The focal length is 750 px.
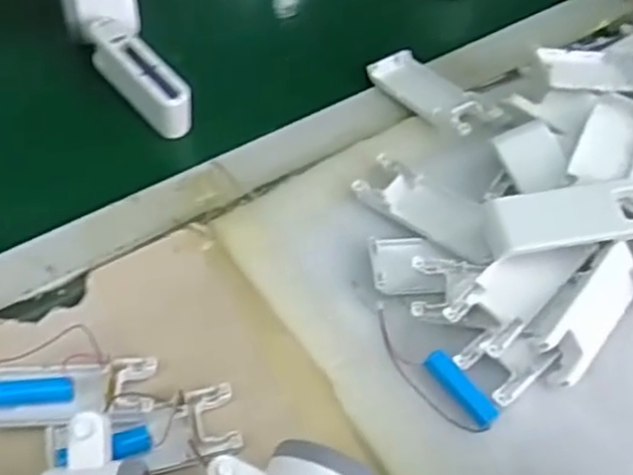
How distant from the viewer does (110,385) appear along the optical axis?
419mm

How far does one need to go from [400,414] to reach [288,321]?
86mm

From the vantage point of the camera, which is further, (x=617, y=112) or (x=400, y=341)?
(x=617, y=112)

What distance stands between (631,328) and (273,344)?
219 millimetres

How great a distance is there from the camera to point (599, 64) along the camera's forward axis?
54.1 centimetres

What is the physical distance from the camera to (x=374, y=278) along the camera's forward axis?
0.473m

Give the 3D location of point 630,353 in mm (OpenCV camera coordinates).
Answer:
(187, 70, 464)

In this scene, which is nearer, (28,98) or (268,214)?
(268,214)

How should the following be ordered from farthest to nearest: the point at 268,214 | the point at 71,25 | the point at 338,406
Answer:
the point at 71,25 > the point at 268,214 > the point at 338,406

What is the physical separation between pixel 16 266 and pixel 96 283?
0.183 ft

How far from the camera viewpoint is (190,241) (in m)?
0.488

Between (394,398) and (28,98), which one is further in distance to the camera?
(28,98)

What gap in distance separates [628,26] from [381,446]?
0.383 metres

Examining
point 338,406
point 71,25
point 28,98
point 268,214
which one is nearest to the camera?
point 338,406

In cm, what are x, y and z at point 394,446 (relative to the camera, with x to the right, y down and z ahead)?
(4.3, 11.8, 42.8)

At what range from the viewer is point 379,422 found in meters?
0.433

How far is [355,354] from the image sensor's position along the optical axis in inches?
17.82

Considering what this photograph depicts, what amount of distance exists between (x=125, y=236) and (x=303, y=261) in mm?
119

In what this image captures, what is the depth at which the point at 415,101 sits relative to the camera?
0.546 metres

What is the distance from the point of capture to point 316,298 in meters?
0.469

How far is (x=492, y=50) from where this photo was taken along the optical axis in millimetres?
564

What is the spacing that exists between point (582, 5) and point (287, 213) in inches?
12.54

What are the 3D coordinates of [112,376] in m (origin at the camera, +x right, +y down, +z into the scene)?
(-0.120, 0.081, 0.430)
